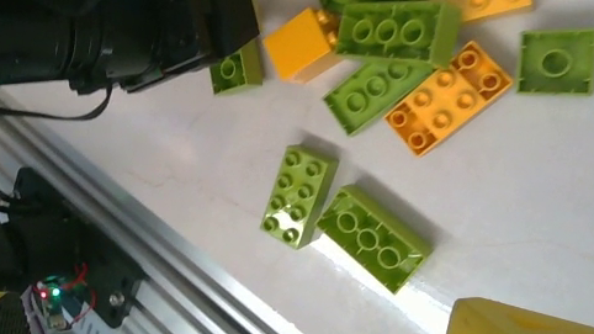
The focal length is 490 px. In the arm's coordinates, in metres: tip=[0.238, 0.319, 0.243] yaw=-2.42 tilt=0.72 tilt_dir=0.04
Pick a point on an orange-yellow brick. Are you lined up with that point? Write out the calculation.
Orange-yellow brick: at (300, 47)
Spot straight below the gripper: (453, 190)
Error right in the picture ≈ -0.085 m
Error up in the picture ≈ 0.085 m
Picture right, in the arm's axes = (cos(yaw), sin(yaw)) = (cos(-2.42), sin(-2.42)) = (-0.751, -0.661)
Picture up, in the arm's axes = (-sin(yaw), cos(yaw)) = (0.661, -0.751)
Move = error right × picture right + error up × picture up = -0.085 × (-0.751, -0.661) + 0.085 × (0.661, -0.751) = (0.120, -0.008) m
Goal = tip + move = (0.238, 0.319) + (0.120, -0.008) = (0.358, 0.311) m
Length of the move = √(0.120² + (-0.008)²) = 0.120 m
Lined up (within 0.02 m)? 0.120 ≥ 0.02, so no
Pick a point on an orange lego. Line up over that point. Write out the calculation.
Orange lego: at (461, 90)
Spot straight below the gripper: (453, 190)
Error right in the picture ≈ 0.006 m
Error up in the picture ≈ 0.057 m
Picture right, in the arm's axes = (cos(yaw), sin(yaw)) = (cos(-2.42), sin(-2.42)) = (-0.751, -0.661)
Picture up, in the arm's axes = (-sin(yaw), cos(yaw)) = (0.661, -0.751)
Move = error right × picture right + error up × picture up = 0.006 × (-0.751, -0.661) + 0.057 × (0.661, -0.751) = (0.033, -0.047) m
Goal = tip + move = (0.238, 0.319) + (0.033, -0.047) = (0.271, 0.272) m
Length of the move = √(0.033² + (-0.047)²) = 0.057 m
Lined up before moving (within 0.02 m)? 0.057 ≥ 0.02, so no
